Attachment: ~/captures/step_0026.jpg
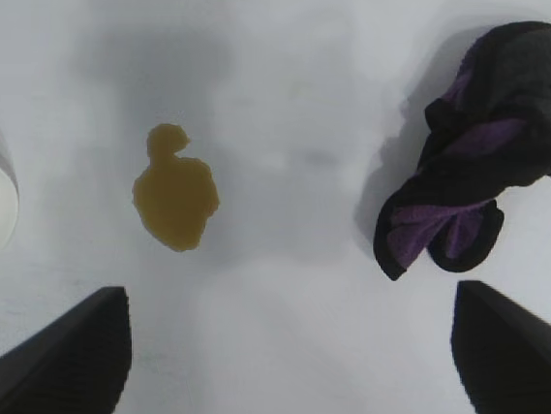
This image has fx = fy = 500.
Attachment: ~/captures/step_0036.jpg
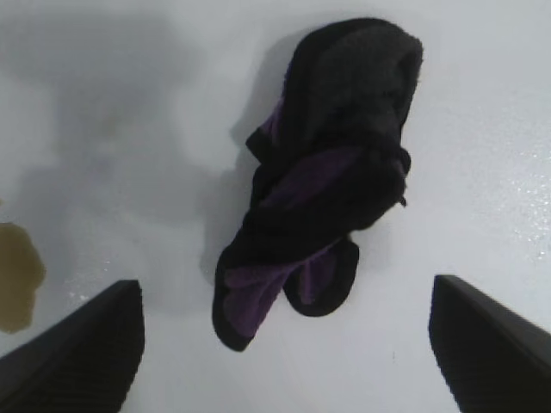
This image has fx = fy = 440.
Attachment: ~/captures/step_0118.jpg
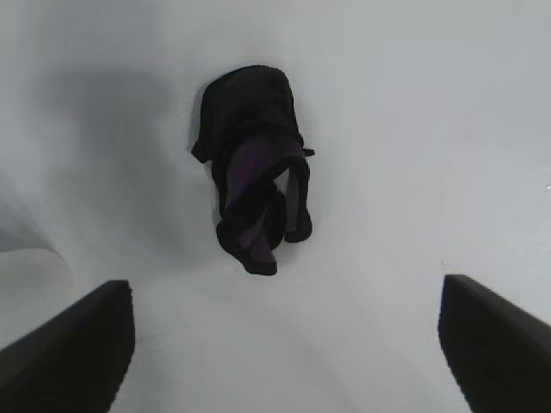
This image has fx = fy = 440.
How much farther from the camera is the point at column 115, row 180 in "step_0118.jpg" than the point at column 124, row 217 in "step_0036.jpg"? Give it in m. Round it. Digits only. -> 0.13
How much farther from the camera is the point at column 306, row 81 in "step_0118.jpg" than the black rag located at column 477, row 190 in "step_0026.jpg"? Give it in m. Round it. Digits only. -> 0.09
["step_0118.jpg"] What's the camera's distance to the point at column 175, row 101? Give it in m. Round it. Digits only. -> 0.34
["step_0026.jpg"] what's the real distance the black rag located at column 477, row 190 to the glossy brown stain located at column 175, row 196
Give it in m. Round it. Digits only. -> 0.18
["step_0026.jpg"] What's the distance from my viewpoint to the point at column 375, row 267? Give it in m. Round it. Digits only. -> 0.29
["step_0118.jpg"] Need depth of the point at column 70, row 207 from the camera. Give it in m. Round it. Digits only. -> 0.36
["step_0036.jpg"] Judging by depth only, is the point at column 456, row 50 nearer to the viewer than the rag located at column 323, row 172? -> no
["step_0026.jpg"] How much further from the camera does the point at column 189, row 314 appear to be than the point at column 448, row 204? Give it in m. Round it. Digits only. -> 0.09
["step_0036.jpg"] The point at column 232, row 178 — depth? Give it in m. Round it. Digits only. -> 0.21
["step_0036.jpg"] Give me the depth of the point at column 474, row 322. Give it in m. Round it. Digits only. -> 0.10
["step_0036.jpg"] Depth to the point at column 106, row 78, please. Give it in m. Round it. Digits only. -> 0.22
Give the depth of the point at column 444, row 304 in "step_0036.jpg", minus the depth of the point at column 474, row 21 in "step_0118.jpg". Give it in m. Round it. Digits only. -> -0.17
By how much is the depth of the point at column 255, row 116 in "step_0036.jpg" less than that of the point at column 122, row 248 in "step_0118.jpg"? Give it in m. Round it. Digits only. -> 0.14
